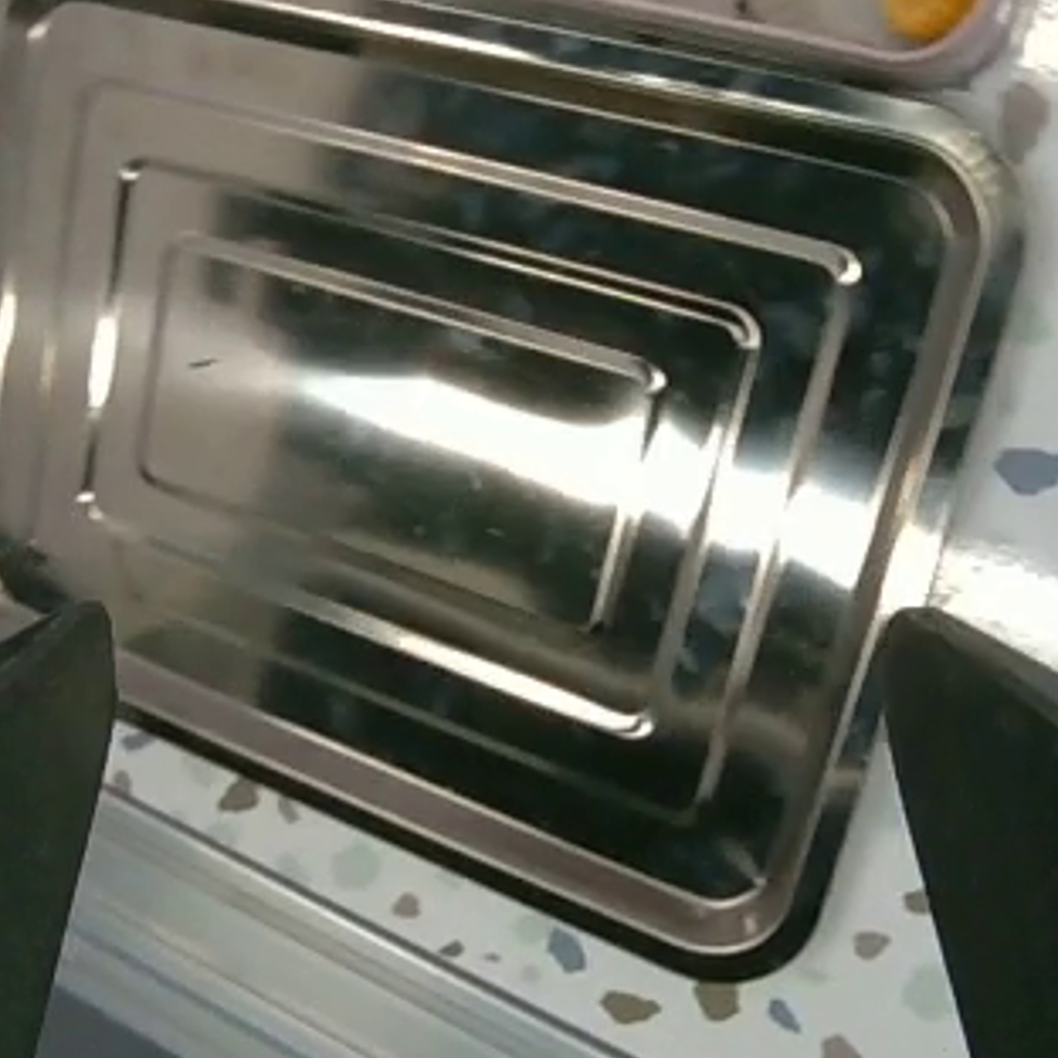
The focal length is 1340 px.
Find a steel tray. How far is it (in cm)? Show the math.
Pixel: (486, 388)
Edges: (356, 813), (519, 30)
Size in the image = √((519 - 356)² + (813 - 30)²) = 800 px
Real size ≈ 25.0 cm
Distance from the camera = focal length × real size / size in the image = 1340 × 25.0 / 800 = 41.9 cm
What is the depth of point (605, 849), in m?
0.414
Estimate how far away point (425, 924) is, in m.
0.447
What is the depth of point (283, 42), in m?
0.412
